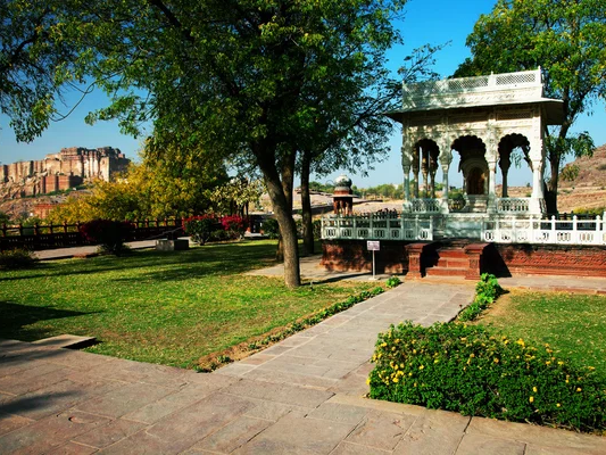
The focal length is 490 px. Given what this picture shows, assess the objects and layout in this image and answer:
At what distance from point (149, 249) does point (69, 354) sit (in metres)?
20.0

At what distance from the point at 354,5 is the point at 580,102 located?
15502 millimetres

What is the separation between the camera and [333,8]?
1151 cm

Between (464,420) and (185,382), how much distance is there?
2949mm

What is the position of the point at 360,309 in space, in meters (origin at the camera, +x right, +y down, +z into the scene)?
(1.16, 1.65, 9.87)

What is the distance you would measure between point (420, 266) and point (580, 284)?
3891mm

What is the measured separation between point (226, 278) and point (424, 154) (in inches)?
451

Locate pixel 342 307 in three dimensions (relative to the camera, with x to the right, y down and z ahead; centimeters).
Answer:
(81, 164, 1006)

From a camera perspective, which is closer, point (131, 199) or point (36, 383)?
point (36, 383)

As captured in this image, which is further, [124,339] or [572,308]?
[572,308]

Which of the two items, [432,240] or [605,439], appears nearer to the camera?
[605,439]

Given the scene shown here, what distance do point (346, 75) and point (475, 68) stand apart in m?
12.8

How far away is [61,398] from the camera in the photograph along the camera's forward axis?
4965 millimetres

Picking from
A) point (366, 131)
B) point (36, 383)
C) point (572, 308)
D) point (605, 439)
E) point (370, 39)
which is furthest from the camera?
point (366, 131)

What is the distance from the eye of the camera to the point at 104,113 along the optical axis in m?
11.4

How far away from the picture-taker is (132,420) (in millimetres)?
4448

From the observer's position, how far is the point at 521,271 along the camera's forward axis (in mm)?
14205

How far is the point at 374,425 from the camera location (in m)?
4.27

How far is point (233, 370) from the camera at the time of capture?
620cm

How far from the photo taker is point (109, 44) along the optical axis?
11.6 metres

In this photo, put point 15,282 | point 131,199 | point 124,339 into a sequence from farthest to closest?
point 131,199, point 15,282, point 124,339

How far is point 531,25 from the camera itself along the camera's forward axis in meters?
22.1

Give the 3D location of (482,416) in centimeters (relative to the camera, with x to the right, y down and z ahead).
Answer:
(163, 172, 449)
